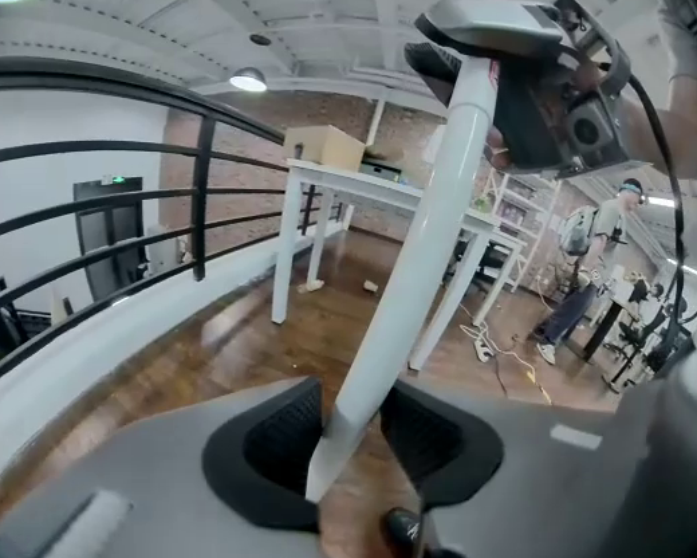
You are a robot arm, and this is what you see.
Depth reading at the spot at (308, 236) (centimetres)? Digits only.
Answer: 228
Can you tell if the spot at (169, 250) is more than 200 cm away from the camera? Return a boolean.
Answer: True
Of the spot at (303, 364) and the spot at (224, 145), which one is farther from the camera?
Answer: spot at (224, 145)
